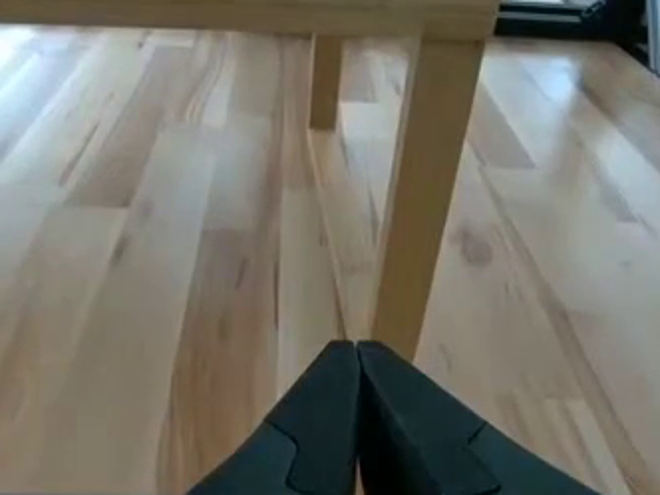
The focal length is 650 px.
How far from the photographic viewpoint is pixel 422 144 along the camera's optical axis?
0.199m

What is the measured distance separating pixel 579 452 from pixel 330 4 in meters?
0.196

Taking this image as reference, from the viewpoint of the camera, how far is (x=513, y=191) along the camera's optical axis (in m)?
0.424

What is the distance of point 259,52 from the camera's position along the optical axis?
59.6 centimetres

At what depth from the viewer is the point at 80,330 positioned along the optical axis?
0.940 ft

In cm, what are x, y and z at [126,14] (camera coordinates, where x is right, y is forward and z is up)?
(-5.3, 16.6, 6.0)

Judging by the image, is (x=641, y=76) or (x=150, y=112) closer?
(x=150, y=112)

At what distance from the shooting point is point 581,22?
71.7 cm

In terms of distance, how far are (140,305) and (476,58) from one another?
19.6 cm

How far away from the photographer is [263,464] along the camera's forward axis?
0.063 metres

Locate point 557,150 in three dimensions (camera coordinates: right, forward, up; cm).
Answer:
(16.6, 48.0, 7.1)

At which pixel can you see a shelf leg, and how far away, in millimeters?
(428, 195), 210 millimeters

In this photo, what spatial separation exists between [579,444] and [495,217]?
16.7 centimetres

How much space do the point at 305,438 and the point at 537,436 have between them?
0.716ft

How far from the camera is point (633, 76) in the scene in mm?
632

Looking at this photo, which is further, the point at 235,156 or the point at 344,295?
the point at 235,156

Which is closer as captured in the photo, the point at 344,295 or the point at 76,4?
the point at 76,4

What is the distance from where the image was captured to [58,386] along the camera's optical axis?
0.851 ft
